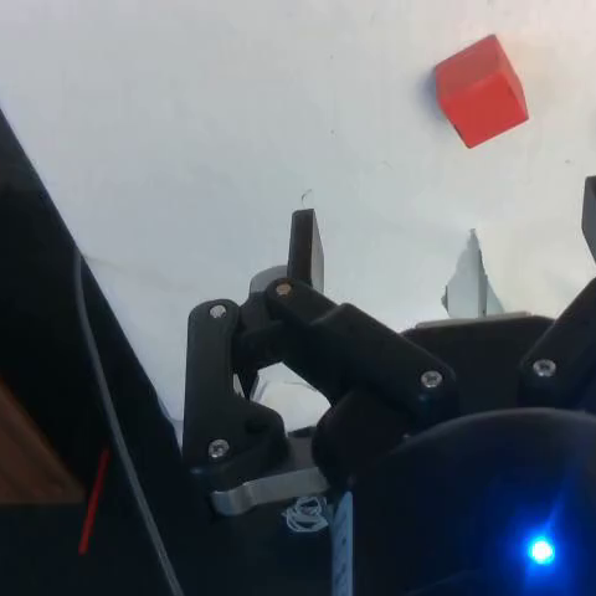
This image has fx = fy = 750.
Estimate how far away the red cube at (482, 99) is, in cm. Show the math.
Actual span ≈ 6.6 cm
Edges: (459, 52), (499, 133)
Span in the image = √((499 - 459)² + (133 - 52)²) = 90 px
Distance = focal length · actual span / span in the image = 750 · 6.6 / 90 = 55.0 cm
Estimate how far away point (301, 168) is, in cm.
64.1
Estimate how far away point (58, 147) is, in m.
0.63
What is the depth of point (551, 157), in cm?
63.0
